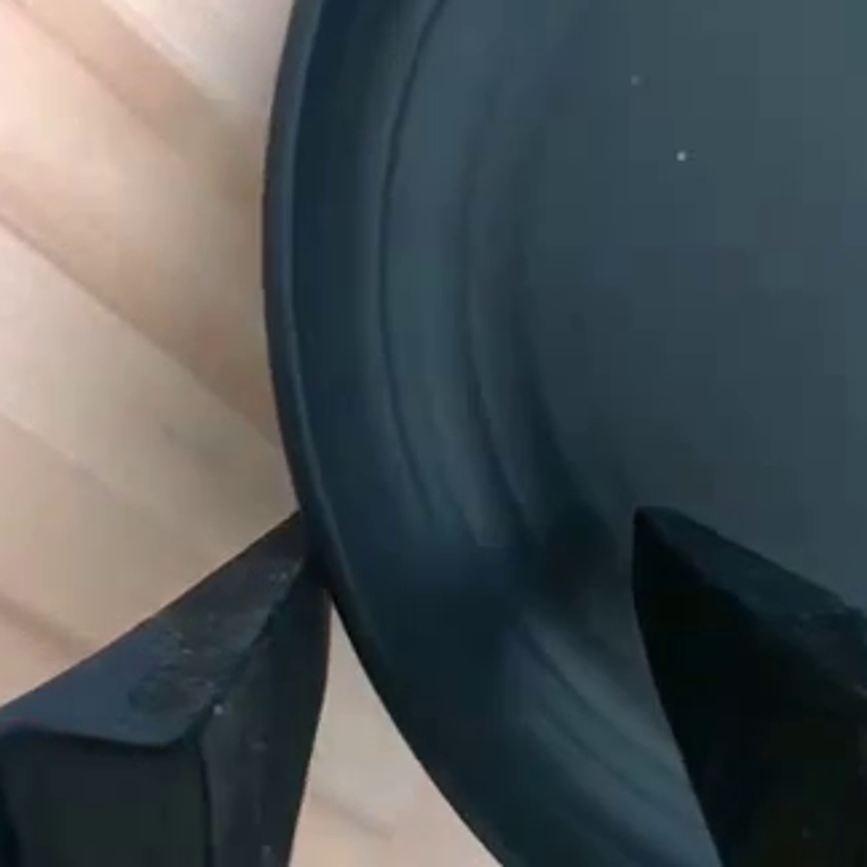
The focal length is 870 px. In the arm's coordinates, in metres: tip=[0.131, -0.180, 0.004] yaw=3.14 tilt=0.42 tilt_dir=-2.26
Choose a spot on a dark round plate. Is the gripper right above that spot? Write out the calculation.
Dark round plate: at (772, 185)
Going straight down, the gripper lands at: (477, 530)
Error right in the picture ≈ 0.046 m
Error up in the picture ≈ 0.048 m
Picture right, in the arm's axes = (cos(yaw), sin(yaw)) = (cos(3.14), sin(3.14)) = (-1.000, 0.002)
Picture up, in the arm's axes = (-sin(yaw), cos(yaw)) = (-0.002, -1.000)
Move = error right · picture right + error up · picture up = 0.046 · (-1.000, 0.002) + 0.048 · (-0.002, -1.000) = (-0.046, -0.048) m
Goal = tip + move = (0.131, -0.180) + (-0.046, -0.048) = (0.085, -0.228) m
Distance to move = √((-0.046)² + (-0.048)²) = 0.066 m
Lined up (within 0.02 m)? 0.066 ≥ 0.02, so no
